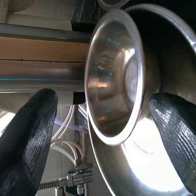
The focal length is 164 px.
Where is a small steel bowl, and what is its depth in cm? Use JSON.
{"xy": [115, 73], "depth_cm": 16.7}
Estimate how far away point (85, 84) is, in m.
0.172
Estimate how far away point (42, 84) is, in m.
0.273
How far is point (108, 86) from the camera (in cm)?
17.1
